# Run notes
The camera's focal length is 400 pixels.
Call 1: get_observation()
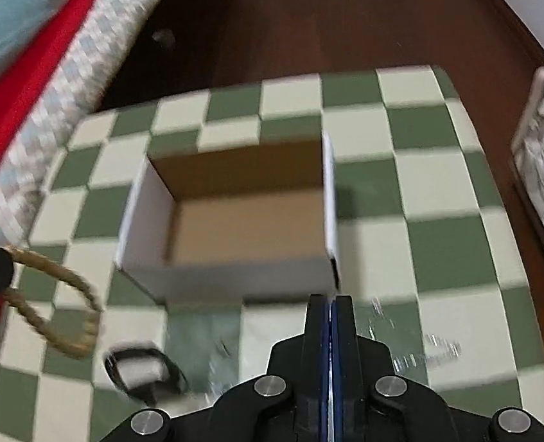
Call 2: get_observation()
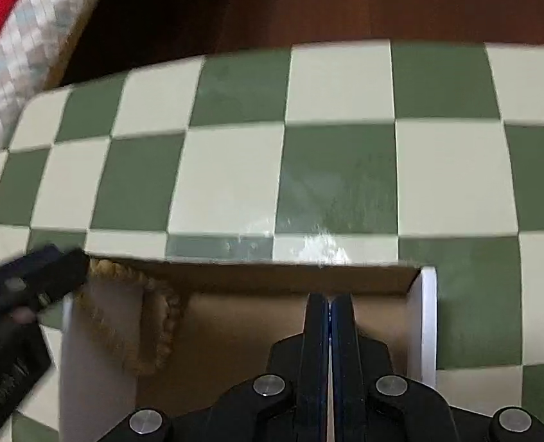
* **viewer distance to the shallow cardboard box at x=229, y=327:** 23.2 centimetres
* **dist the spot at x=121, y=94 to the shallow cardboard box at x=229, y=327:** 22.2 centimetres
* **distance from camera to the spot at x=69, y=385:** 17.6 centimetres
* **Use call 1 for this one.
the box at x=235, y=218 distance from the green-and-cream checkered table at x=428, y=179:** 19.6 centimetres
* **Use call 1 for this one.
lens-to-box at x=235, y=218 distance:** 39.4 centimetres
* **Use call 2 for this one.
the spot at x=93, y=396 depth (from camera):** 19.3 centimetres
